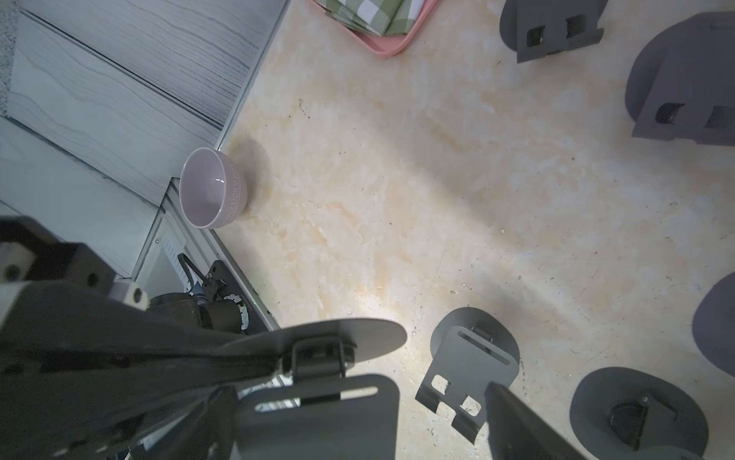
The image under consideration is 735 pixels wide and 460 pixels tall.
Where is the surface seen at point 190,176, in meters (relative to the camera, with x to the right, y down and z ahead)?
(-0.279, -0.102, 0.417)

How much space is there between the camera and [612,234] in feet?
0.731

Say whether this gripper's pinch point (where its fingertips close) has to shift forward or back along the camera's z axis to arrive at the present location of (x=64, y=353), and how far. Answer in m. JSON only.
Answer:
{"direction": "back", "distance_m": 0.023}

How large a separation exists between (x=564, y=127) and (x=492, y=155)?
0.061 metres

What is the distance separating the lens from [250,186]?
440 mm

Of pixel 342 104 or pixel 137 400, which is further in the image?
pixel 342 104

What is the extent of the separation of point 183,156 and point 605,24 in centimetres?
61.5

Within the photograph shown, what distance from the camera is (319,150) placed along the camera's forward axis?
0.370 m

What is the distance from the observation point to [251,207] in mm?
439

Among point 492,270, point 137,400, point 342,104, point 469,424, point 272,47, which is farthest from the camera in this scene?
point 272,47

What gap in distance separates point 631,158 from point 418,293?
22.0 centimetres

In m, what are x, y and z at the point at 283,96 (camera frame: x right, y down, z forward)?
(-0.123, -0.215, 0.401)

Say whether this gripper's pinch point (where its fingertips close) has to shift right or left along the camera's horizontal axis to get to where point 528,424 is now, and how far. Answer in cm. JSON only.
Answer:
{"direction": "right", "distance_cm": 4.6}

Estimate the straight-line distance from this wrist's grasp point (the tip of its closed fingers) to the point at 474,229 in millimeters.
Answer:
225

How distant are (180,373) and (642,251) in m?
0.323

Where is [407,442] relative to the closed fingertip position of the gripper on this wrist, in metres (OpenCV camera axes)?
(0.054, 0.174, 0.218)

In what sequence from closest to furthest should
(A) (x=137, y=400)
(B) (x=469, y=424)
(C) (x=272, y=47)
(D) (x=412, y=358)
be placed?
1. (A) (x=137, y=400)
2. (B) (x=469, y=424)
3. (D) (x=412, y=358)
4. (C) (x=272, y=47)

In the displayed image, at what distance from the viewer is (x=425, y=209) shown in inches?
11.79

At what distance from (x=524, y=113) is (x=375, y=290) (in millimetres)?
239

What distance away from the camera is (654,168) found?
0.210 metres

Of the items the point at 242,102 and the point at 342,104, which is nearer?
the point at 342,104

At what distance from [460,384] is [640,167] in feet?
0.748

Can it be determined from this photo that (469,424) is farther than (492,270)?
No

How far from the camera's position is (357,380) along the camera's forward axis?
0.290 feet

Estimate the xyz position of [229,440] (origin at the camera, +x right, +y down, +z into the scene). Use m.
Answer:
(-0.044, 0.060, 0.085)

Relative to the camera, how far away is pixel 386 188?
1.058 ft

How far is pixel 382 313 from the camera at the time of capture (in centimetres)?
32.7
